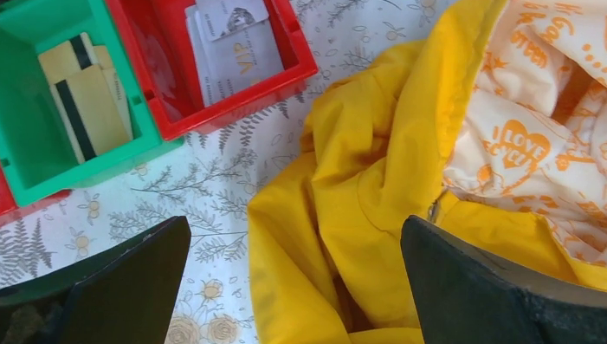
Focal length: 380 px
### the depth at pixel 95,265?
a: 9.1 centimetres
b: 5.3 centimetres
a

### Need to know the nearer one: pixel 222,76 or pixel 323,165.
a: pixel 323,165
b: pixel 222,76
a

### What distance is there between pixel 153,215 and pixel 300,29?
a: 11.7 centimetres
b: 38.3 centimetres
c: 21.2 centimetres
c

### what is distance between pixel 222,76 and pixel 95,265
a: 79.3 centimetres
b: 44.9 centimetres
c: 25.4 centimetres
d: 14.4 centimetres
c

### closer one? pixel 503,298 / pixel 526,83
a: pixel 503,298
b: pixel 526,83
a

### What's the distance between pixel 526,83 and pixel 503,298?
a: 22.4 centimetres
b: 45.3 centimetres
a

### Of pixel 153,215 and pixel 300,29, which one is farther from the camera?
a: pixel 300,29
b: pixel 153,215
b

